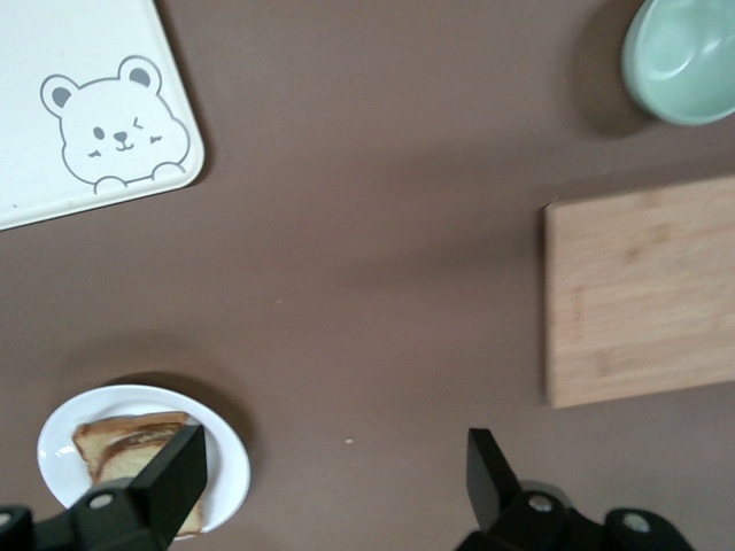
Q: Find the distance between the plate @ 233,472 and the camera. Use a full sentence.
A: The z-distance from the camera to the plate @ 233,472 is 507mm.
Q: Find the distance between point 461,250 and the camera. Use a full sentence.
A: The z-distance from the camera to point 461,250 is 451mm.
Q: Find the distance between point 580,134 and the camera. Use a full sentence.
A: The z-distance from the camera to point 580,134 is 414mm.
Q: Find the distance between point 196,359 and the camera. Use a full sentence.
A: The z-distance from the camera to point 196,359 is 485mm.
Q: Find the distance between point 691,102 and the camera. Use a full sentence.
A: The z-distance from the camera to point 691,102 is 378mm.
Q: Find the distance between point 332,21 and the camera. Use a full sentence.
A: The z-distance from the camera to point 332,21 is 375mm.
